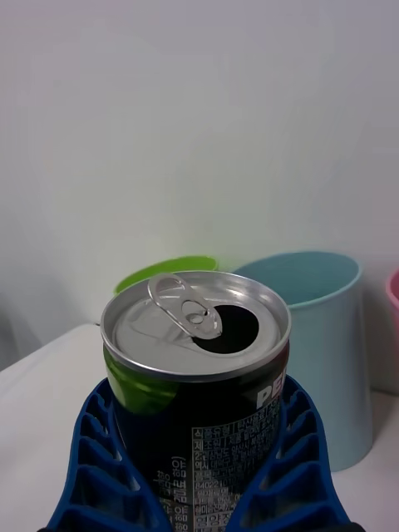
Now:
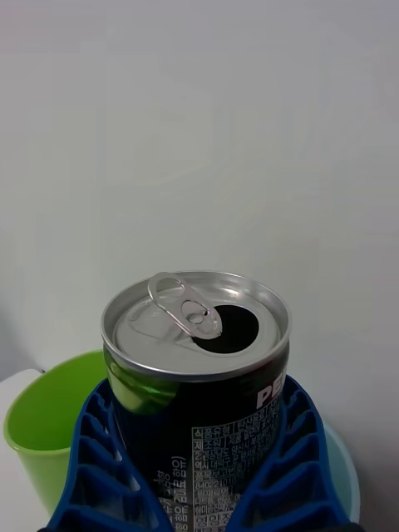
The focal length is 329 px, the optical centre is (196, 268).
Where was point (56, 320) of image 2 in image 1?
[116, 264]
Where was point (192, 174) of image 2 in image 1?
[237, 105]
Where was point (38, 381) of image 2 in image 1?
[126, 280]
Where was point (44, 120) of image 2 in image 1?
[115, 91]
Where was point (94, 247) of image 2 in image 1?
[156, 184]
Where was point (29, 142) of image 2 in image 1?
[100, 112]
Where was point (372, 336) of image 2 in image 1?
[366, 186]
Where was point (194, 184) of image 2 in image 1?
[238, 112]
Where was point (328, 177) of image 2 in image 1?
[328, 86]
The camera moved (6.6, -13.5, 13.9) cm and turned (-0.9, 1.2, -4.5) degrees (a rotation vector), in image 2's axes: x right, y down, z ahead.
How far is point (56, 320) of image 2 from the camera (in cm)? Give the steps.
Match in image 1: (116, 264)
Lens distortion: small
Without the rotation = (116, 264) rotated by (0.9, -1.2, 4.5) degrees = (109, 252)
Disparity in y = 252 - 320 = -68 px
Pixels from centre = 252 - 268 = -16 px
Depth = (focal length · move down - pixels from centre · move ahead) / disparity = (329 · (-13.5) - (-16) · 13.9) / (-68) = (-4441.5 - (-222.4)) / (-68) = -4219.1 / (-68) = 62.0 cm
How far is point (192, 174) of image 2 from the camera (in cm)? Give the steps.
Match in image 1: (237, 105)
Lens distortion: small
Without the rotation = (237, 105) rotated by (0.9, -1.2, 4.5) degrees = (243, 102)
Disparity in y = 102 - 174 = -72 px
Pixels from centre = 102 - 268 = -166 px
Depth = (focal length · move down - pixels from centre · move ahead) / disparity = (329 · (-13.5) - (-166) · 13.9) / (-72) = (-4441.5 - (-2307.4)) / (-72) = -2134.1 / (-72) = 29.6 cm
